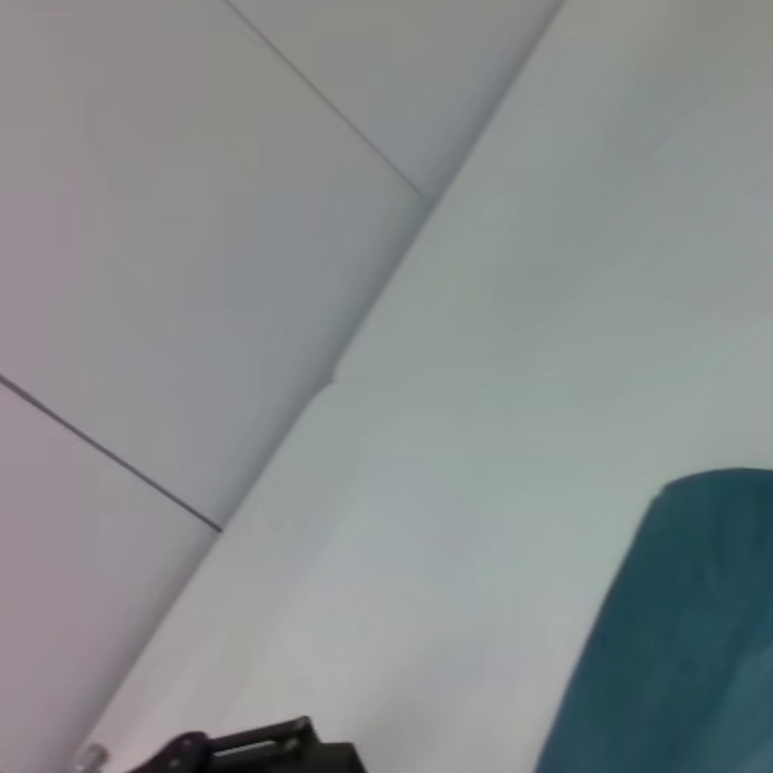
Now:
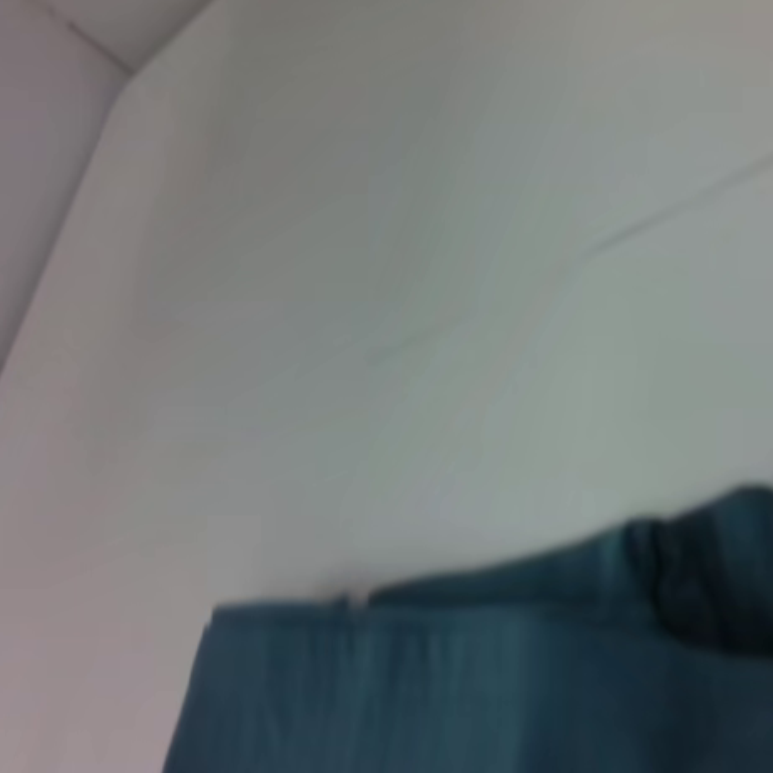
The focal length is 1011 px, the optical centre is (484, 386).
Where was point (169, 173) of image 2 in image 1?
[640, 55]
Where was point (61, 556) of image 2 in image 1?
[482, 392]
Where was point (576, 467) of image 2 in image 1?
out of view
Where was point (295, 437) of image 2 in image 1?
[759, 341]
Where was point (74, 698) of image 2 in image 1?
[484, 521]
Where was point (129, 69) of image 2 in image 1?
out of view
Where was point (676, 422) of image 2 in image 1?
out of view
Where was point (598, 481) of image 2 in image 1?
out of view
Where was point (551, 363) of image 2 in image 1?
out of view
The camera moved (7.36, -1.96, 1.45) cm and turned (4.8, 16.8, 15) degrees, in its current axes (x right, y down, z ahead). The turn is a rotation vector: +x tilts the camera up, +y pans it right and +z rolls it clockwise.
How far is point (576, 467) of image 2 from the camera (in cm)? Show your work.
In image 1: out of view, so can't triangulate
Depth by eye ~ 34.4 cm
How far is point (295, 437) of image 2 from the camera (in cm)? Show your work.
In image 1: (759, 341)
Lens distortion: small
Corrected for the turn = (759, 341) rotated by (-4.8, -16.8, -15) degrees = (450, 396)
Disparity in x = 450 - 295 = 155 px
Pixels from centre = 450 - 484 = -34 px
Depth = (focal length * move right - pixels from centre * move ahead) / disparity = (1011 * 7.36 - (-34) * 1.45) / 155 = (7440.96 - (-49.3)) / 155 = 7490.26 / 155 = 48.3 cm
